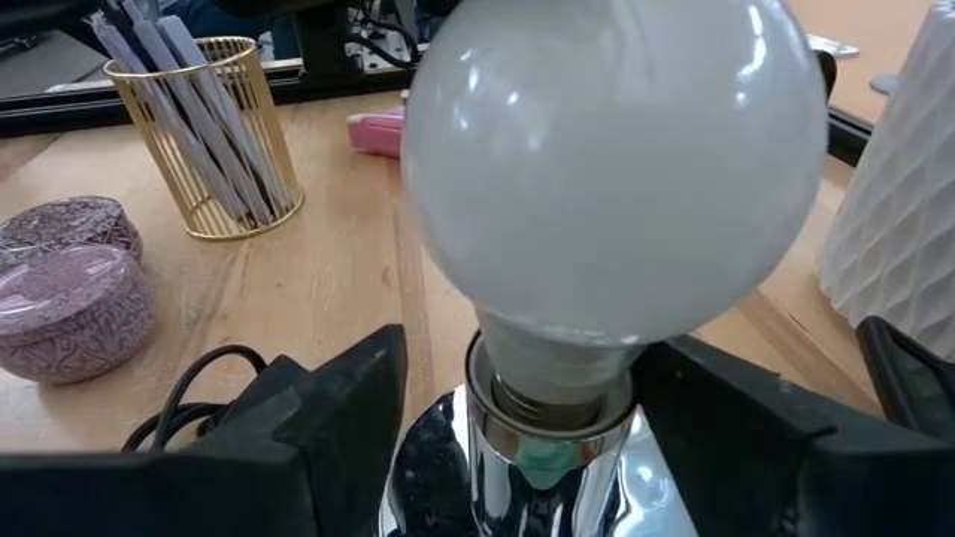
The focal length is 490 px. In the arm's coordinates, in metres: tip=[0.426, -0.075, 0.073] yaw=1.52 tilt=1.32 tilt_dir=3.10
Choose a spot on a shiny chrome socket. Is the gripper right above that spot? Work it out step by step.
Shiny chrome socket: pixel (560, 470)
Going straight down, the gripper lands at: (521, 532)
Offset right in the picture ≈ 0.007 m
Offset up in the picture ≈ -0.019 m (as if seen from straight overhead; perspective puts the point's pixel above the landing spot)
Picture right, in the arm's axes = (cos(yaw), sin(yaw)) = (cos(1.52), sin(1.52)) = (0.051, 0.999)
Picture up, in the arm's axes = (-sin(yaw), cos(yaw)) = (-0.999, 0.051)
Move = offset right × picture right + offset up × picture up = 0.007 × (0.051, 0.999) + (-0.019) × (-0.999, 0.051) = (0.019, 0.006) m
New position = tip + move = (0.426, -0.075) + (0.019, 0.006) = (0.445, -0.069) m
Distance to move = √(0.019² + 0.006²) = 0.01992 m
Lined up (within 0.02 m)? 0.01992 < 0.02, so yes
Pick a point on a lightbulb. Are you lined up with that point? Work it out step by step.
Lightbulb: pixel (612, 178)
Going straight down, the gripper lands at: (521, 532)
Offset right in the picture ≈ 0.007 m
Offset up in the picture ≈ -0.029 m (as if seen from straight overhead; perspective puts the point's pixel above the landing spot)
Picture right, in the arm's axes = (cos(yaw), sin(yaw)) = (cos(1.52), sin(1.52)) = (0.051, 0.999)
Picture up, in the arm's axes = (-sin(yaw), cos(yaw)) = (-0.999, 0.051)
Move = offset right × picture right + offset up × picture up = 0.007 × (0.051, 0.999) + (-0.029) × (-0.999, 0.051) = (0.029, 0.006) m
New position = tip + move = (0.426, -0.075) + (0.029, 0.006) = (0.455, -0.069) m
Distance to move = √(0.029² + 0.006²) = 0.030 m
Lined up (within 0.02 m)? 0.030 ≥ 0.02, so no
